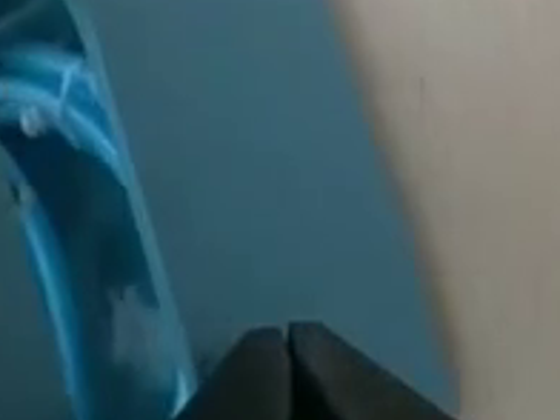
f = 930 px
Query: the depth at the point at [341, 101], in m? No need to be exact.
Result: 0.16 m
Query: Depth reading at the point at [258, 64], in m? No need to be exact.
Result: 0.15 m
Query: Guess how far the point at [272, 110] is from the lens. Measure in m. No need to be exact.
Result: 0.14 m
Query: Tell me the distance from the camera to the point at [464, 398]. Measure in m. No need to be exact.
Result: 0.17 m
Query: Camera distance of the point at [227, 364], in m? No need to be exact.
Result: 0.09 m
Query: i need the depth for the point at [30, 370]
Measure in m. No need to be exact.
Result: 0.09 m
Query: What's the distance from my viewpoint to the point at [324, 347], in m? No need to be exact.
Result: 0.10 m
